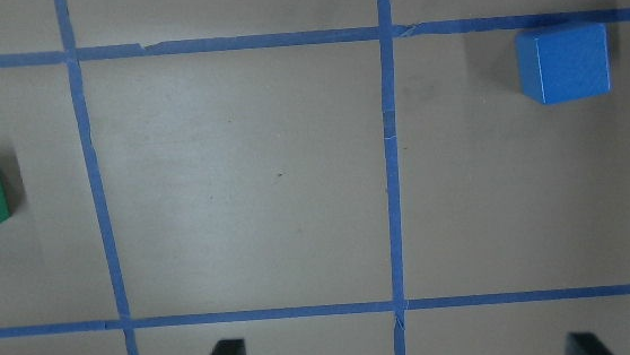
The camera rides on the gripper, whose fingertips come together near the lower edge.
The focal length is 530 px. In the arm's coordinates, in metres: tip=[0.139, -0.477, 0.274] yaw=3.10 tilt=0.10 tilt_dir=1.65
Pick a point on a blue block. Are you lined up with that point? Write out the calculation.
Blue block: at (562, 59)
Spot straight below the gripper: (374, 158)
Error right in the image ≈ 0.131 m
Error up in the image ≈ 0.079 m
Image right, in the arm's axes = (cos(yaw), sin(yaw)) = (cos(3.10), sin(3.10)) = (-0.999, 0.042)
Image up, in the arm's axes = (-sin(yaw), cos(yaw)) = (-0.042, -0.999)
Move = error right × image right + error up × image up = 0.131 × (-0.999, 0.042) + 0.079 × (-0.042, -0.999) = (-0.134, -0.073) m
New position = tip + move = (0.139, -0.477) + (-0.134, -0.073) = (0.005, -0.550) m
Length of the move = √((-0.134)² + (-0.073)²) = 0.153 m
Lined up (within 0.02 m)? 0.153 ≥ 0.02, so no
